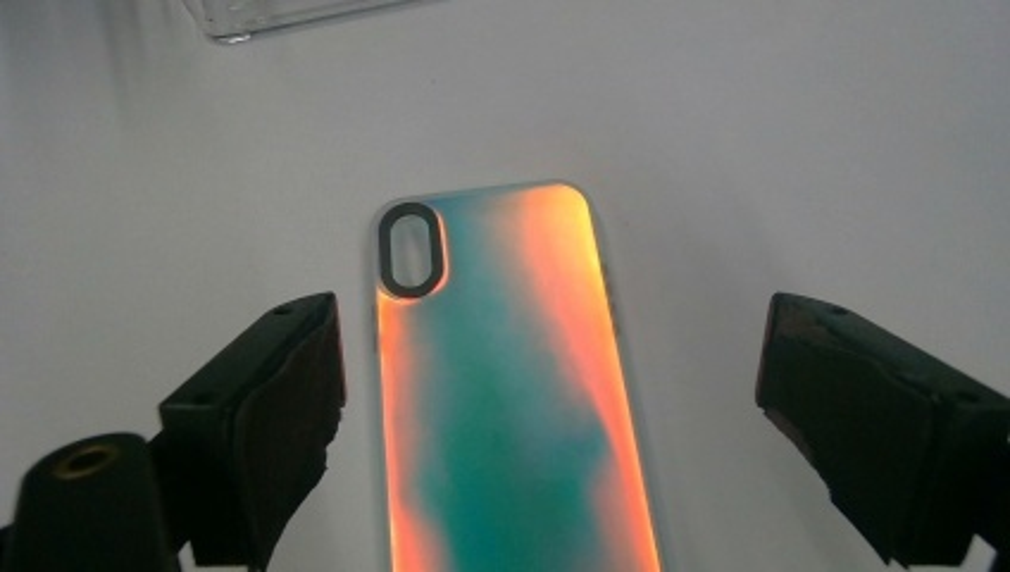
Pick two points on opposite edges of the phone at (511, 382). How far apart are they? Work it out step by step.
Real size: about 7.6 cm
Opposite edges: (381, 392), (623, 375)
Apparent size = sqrt((623 - 381)^2 + (392 - 375)^2) = 243 px
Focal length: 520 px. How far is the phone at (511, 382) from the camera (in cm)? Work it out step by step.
Distance from the camera = focal length * real size / apparent size = 520 * 7.6 / 243 = 16.3 cm
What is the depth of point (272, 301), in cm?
16.9
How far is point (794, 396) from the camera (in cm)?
8.3
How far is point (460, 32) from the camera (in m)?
0.21
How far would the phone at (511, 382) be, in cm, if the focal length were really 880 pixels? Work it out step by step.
Distance from the camera = focal length * real size / apparent size = 880 * 7.6 / 243 = 27.5 cm
